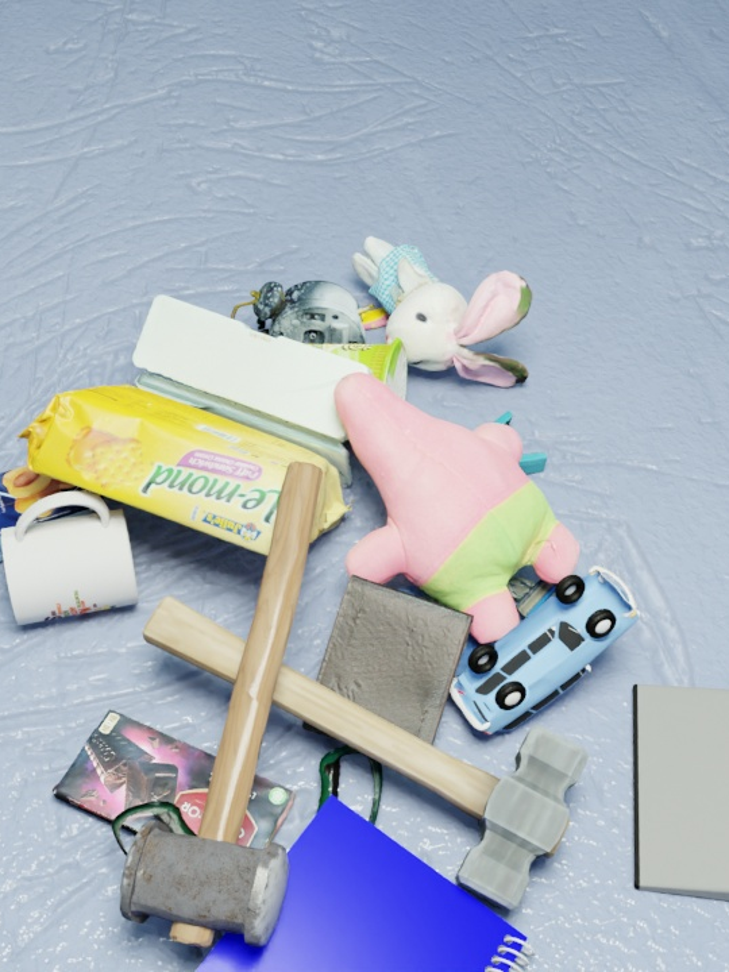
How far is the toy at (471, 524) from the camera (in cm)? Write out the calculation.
Edges: (347, 376), (495, 641)
Physical size parallel to the image plane ≈ 23.8 cm
Size in pixels = √((495 − 347)² + (641 − 376)²) = 304 px
Focal length ≈ 1240 px
Depth = focal length × physical size ÷ size in pixels = 1240 × 23.8 ÷ 304 = 97.1 cm
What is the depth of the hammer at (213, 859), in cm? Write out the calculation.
Edges: (292, 462), (250, 942)
Physical size parallel to the image plane ≈ 31.9 cm
Size in pixels = √((292 − 250)² + (942 − 462)²) = 482 px
Depth = focal length × physical size ÷ size in pixels = 1240 × 31.9 ÷ 482 = 82.1 cm
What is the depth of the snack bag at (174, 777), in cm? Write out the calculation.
Edges: (79, 752), (275, 838)
Physical size parallel to the image plane ≈ 15.0 cm
Size in pixels = √((275 − 79)² + (838 − 752)²) = 214 px
Depth = focal length × physical size ÷ size in pixels = 1240 × 15.0 ÷ 214 = 86.9 cm
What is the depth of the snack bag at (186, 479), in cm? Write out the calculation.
Edges: (38, 415), (338, 522)
Physical size parallel to the image plane ≈ 24.8 cm
Size in pixels = √((338 − 38)² + (522 − 415)²) = 319 px
Depth = focal length × physical size ÷ size in pixels = 1240 × 24.8 ÷ 319 = 96.4 cm
